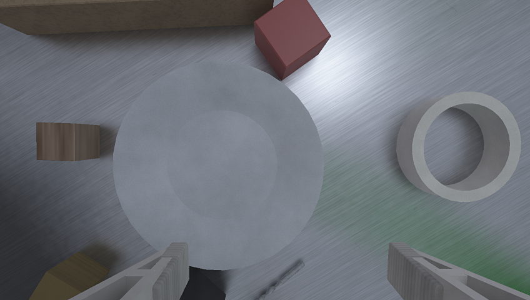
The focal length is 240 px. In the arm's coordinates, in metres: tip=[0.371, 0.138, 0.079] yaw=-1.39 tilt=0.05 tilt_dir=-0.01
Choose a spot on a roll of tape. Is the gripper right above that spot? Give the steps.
Roll of tape: at (494, 154)
Going straight down, the gripper lands at: (271, 187)
Offset right in the picture ≈ 0.205 m
Offset up in the picture ≈ 0.034 m
Picture right, in the arm's axes = (cos(yaw), sin(yaw)) = (cos(-1.39), sin(-1.39)) = (0.180, -0.984)
Picture up, in the arm's axes = (-sin(yaw), cos(yaw)) = (0.984, 0.180)
Move = offset right × picture right + offset up × picture up = 0.205 × (0.180, -0.984) + 0.034 × (0.984, 0.180) = (0.070, -0.196) m
Target = tip + move = (0.371, 0.138) + (0.070, -0.196) = (0.441, -0.058) m
Length of the move = √(0.070² + (-0.196)²) = 0.208 m
Lined up (within 0.02 m)? 0.208 ≥ 0.02, so no
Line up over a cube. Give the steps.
Cube: at (290, 35)
Going straight down, the gripper lands at: (271, 187)
Offset right in the picture ≈ 0.011 m
Offset up in the picture ≈ 0.124 m
Picture right, in the arm's axes = (cos(yaw), sin(yaw)) = (cos(-1.39), sin(-1.39)) = (0.180, -0.984)
Picture up, in the arm's axes = (-sin(yaw), cos(yaw)) = (0.984, 0.180)
Move = offset right × picture right + offset up × picture up = 0.011 × (0.180, -0.984) + 0.124 × (0.984, 0.180) = (0.124, 0.011) m
Target = tip + move = (0.371, 0.138) + (0.124, 0.011) = (0.495, 0.149) m
Length of the move = √(0.124² + 0.011²) = 0.124 m
Already lined up (within 0.02 m)? 0.124 ≥ 0.02, so no
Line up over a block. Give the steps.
Block: at (70, 278)
Going straight down, the gripper lands at: (271, 187)
Offset right in the picture ≈ -0.170 m
Offset up in the picture ≈ -0.073 m
Picture right, in the arm's axes = (cos(yaw), sin(yaw)) = (cos(-1.39), sin(-1.39)) = (0.180, -0.984)
Picture up, in the arm's axes = (-sin(yaw), cos(yaw)) = (0.984, 0.180)
Move = offset right × picture right + offset up × picture up = -0.170 × (0.180, -0.984) + (-0.073) × (0.984, 0.180) = (-0.102, 0.154) m
Target = tip + move = (0.371, 0.138) + (-0.102, 0.154) = (0.269, 0.292) m
Length of the move = √((-0.102)² + 0.154²) = 0.185 m
Already lined up (within 0.02 m)? 0.185 ≥ 0.02, so no
